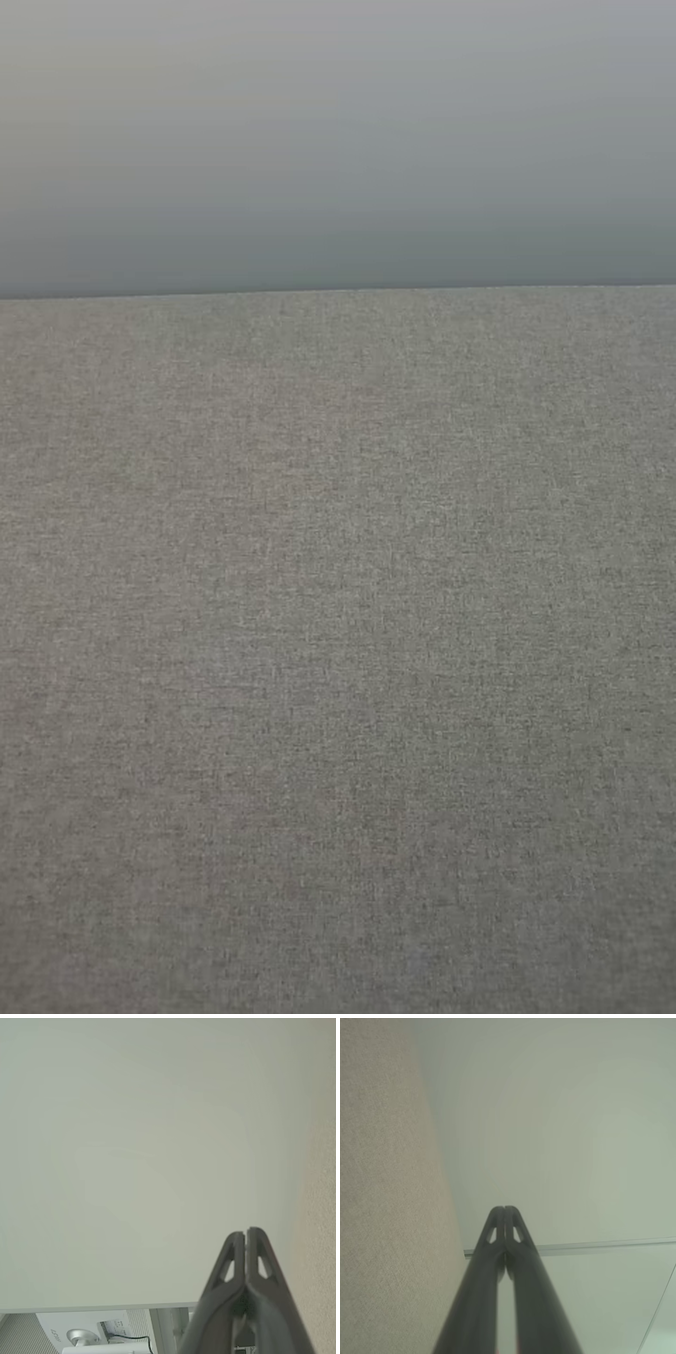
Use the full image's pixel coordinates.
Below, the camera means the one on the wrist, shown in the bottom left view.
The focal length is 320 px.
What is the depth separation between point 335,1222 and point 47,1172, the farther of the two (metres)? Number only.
0.596

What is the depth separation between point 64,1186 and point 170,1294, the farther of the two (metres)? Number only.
0.152

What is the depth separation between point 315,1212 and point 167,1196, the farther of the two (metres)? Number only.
0.494

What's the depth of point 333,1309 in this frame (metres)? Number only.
0.280

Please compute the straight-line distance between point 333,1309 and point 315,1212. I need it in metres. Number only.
0.115

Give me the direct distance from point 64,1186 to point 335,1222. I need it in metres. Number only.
0.741

